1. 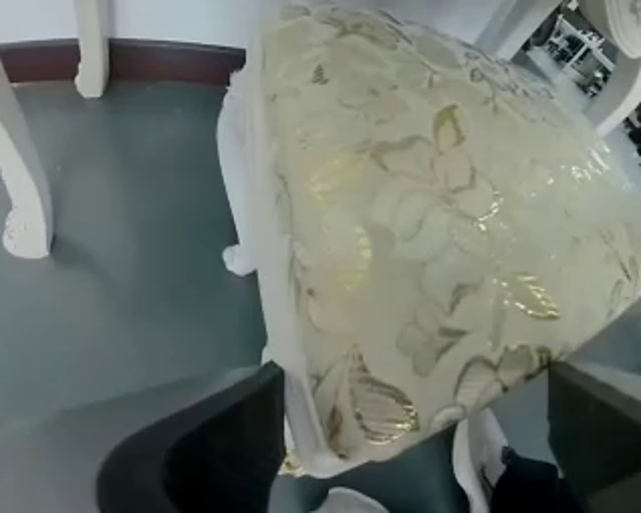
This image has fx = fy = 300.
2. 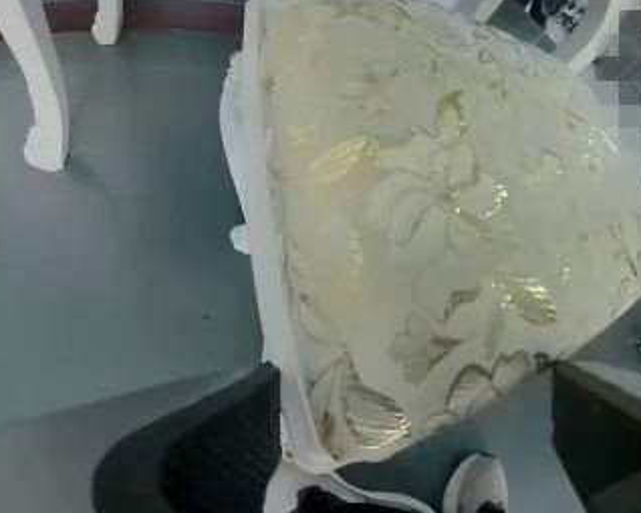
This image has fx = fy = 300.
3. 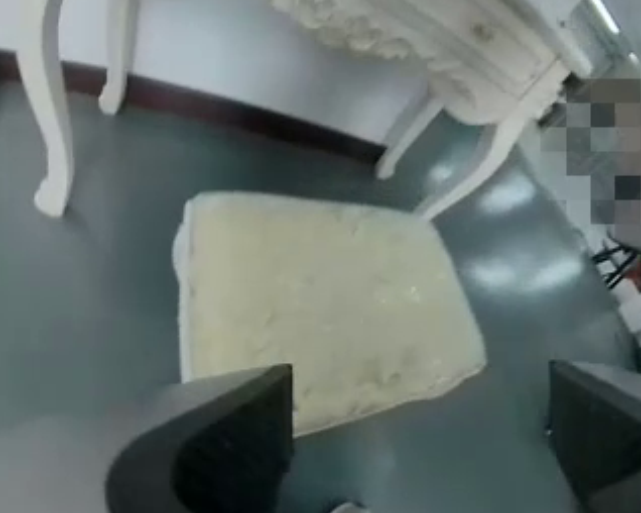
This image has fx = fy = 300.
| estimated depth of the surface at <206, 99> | 94 cm |
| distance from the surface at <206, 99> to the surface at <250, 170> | 28 cm |
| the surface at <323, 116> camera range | 101 cm |
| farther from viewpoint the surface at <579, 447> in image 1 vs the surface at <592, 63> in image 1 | the surface at <592, 63> in image 1 |
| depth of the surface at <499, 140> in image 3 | 56 cm |
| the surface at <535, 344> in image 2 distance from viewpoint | 9 cm |
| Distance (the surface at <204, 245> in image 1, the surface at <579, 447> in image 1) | 57 cm |
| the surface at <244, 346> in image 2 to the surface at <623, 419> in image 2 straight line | 49 cm |
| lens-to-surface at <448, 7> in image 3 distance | 34 cm |
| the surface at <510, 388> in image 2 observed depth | 9 cm |
